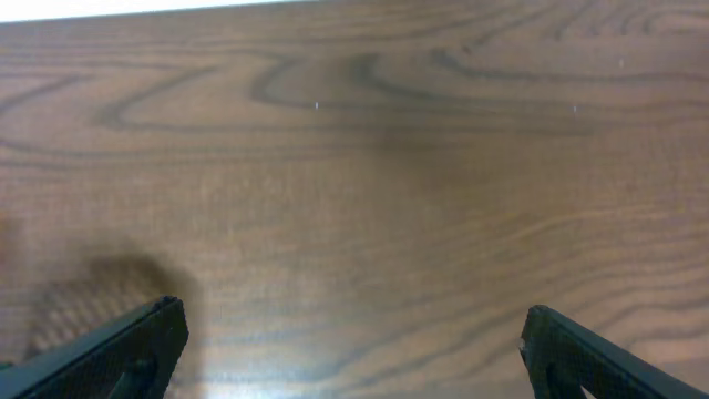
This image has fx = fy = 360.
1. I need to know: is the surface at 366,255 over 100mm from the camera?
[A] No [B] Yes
B
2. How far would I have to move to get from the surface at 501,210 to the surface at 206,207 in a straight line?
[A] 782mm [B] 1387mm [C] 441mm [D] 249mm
D
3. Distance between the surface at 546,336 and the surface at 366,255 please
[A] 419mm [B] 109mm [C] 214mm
C
